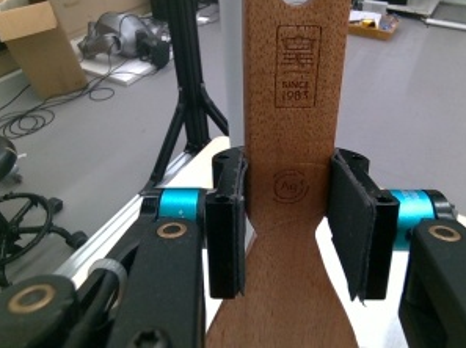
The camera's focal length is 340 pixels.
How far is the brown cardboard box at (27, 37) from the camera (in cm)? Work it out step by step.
Real size ≈ 29.0 cm
Edge pixels: (8, 47), (59, 22)
Size in the image = √((59 - 8)² + (47 - 22)²) = 57 px
Distance = focal length × real size / size in the image = 340 × 29.0 / 57 = 173.0 cm
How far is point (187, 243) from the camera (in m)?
0.066
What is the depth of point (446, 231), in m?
0.071
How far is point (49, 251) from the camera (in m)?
1.201
